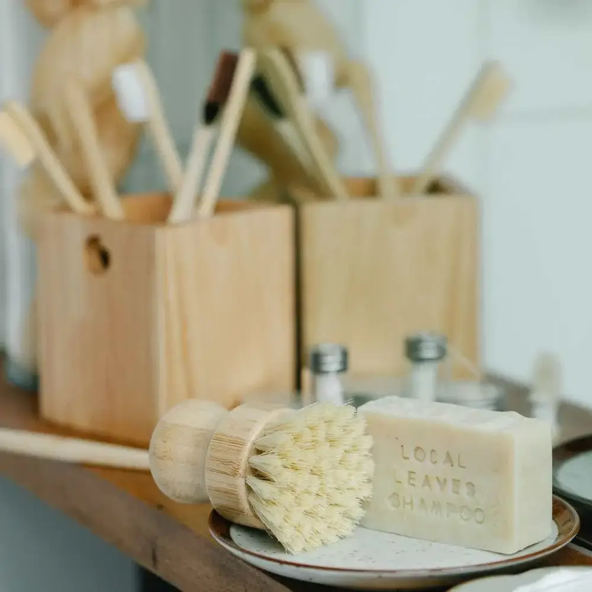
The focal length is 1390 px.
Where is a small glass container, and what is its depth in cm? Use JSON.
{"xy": [425, 364], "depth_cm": 75.6}
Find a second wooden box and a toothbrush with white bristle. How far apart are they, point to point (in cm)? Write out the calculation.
Second wooden box: pixel (389, 272), depth ≈ 82.6 cm
Toothbrush with white bristle: pixel (147, 113), depth ≈ 79.4 cm
Offset across the image ≈ 16.7 cm
Depth offset = 82.6 - 79.4 = 3.2 cm
Total distance = sqrt(offset across the image^2 + depth offset^2) = sqrt(16.7^2 + 3.2^2) = 17.0 cm
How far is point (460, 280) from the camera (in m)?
0.83
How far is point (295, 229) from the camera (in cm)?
84.2
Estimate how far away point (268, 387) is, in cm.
82.3
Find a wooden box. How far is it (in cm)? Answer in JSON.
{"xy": [163, 313], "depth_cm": 76.1}
